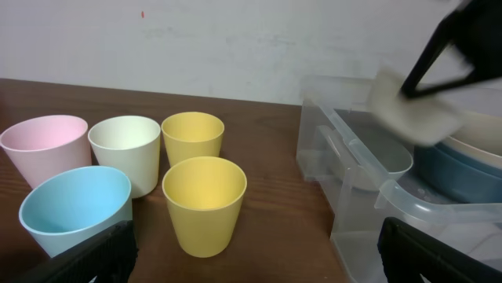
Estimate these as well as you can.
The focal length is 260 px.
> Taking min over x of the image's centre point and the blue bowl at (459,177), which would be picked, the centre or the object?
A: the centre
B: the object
A: the centre
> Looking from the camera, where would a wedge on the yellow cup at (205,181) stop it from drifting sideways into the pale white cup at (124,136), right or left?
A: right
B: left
B: left
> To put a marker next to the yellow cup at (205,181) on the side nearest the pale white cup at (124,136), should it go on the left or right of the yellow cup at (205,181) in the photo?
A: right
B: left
B: left
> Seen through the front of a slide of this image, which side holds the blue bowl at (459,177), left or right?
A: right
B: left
A: right
